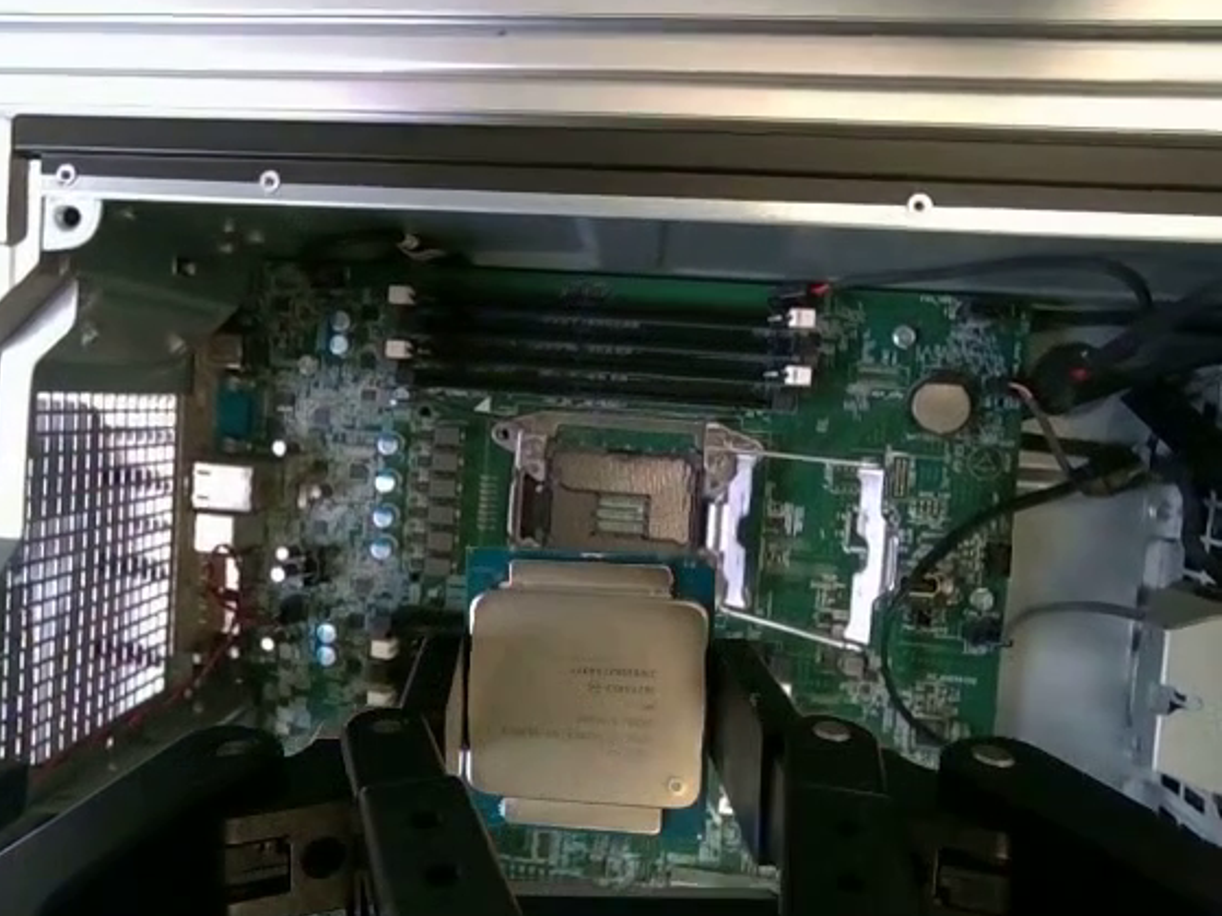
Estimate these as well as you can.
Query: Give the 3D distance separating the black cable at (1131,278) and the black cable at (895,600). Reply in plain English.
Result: My estimate is 0.129 m.
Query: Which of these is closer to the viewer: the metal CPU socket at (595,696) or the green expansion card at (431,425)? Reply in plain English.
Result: Looks like the metal CPU socket.
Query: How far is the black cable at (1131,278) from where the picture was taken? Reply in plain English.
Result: Maybe 0.225 m.
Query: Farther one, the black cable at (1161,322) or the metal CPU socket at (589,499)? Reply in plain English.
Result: The metal CPU socket is more distant.
